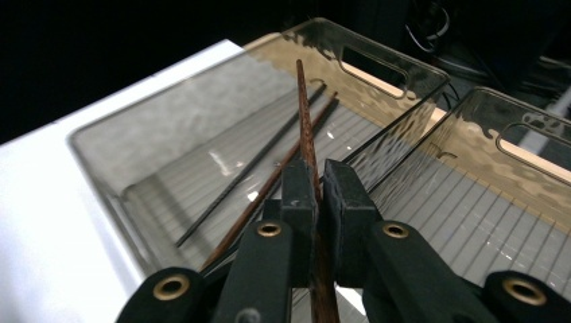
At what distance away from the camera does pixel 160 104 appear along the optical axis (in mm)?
247

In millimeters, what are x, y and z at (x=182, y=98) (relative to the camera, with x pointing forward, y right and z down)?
(258, -91, -55)

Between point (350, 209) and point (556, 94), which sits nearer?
point (350, 209)

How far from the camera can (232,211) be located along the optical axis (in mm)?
250

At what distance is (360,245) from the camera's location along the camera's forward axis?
7.4 cm

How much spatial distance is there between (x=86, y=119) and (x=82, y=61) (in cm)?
17.1

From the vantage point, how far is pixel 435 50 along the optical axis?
1310mm

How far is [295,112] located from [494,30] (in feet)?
4.232

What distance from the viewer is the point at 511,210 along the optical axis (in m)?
0.239

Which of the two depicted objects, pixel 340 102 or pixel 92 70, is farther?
pixel 92 70

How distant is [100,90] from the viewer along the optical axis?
0.481m

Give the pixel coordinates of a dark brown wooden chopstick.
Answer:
(305, 115)

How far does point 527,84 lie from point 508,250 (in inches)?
57.84

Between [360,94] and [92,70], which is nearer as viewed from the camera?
[360,94]

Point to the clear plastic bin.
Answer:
(107, 158)

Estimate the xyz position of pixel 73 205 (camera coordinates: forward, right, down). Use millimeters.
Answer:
(264, -192, 40)

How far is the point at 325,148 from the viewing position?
0.291 metres

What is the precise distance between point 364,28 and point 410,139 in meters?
1.071

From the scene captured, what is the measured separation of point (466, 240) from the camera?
225 mm
